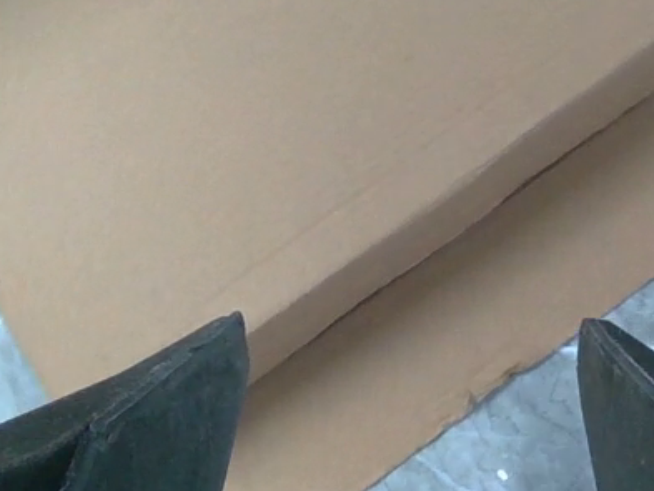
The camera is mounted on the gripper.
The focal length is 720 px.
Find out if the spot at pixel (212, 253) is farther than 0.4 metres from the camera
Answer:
nope
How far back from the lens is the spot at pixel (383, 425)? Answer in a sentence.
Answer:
I'd say 0.280 metres.
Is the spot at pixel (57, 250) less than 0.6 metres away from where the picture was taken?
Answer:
yep
